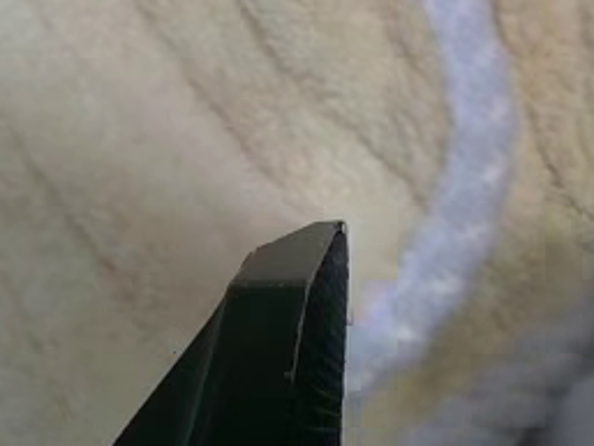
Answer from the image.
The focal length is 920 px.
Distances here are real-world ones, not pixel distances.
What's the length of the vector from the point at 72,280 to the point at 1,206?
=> about 1.5 centimetres
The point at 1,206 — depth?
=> about 12.4 centimetres
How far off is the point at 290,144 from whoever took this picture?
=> about 11.7 centimetres
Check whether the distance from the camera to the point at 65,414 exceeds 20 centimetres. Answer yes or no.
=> no
